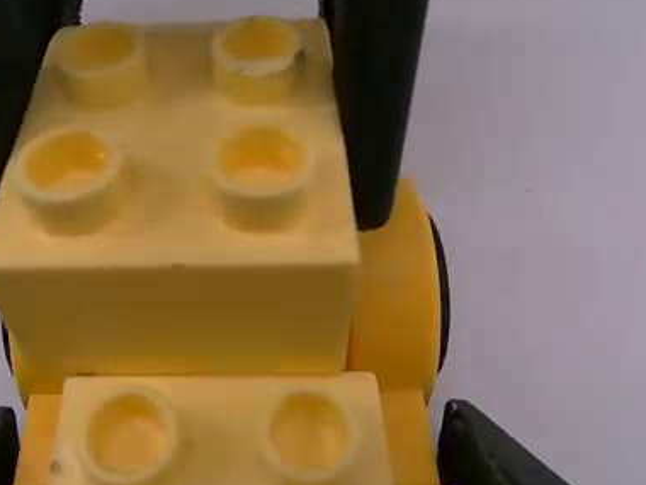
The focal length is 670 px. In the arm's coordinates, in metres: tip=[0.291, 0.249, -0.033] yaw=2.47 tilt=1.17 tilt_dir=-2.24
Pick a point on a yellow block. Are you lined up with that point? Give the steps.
Yellow block: pixel (398, 310)
Spot straight below the gripper: (232, 444)
Error right in the image ≈ 0.022 m
Error up in the image ≈ 0.008 m
Image right, in the arm's axes = (cos(yaw), sin(yaw)) = (cos(2.47), sin(2.47)) = (-0.783, 0.622)
Image up, in the arm's axes = (-sin(yaw), cos(yaw)) = (-0.622, -0.783)
Move = error right * image right + error up * image up = 0.022 * (-0.783, 0.622) + 0.008 * (-0.622, -0.783) = (-0.022, 0.007) m
Target = tip + move = (0.291, 0.249) + (-0.022, 0.007) = (0.269, 0.256) m
Distance to move = sqrt((-0.022)^2 + 0.007^2) = 0.023 m
Lined up (within 0.02 m)? 0.023 >= 0.02, so no
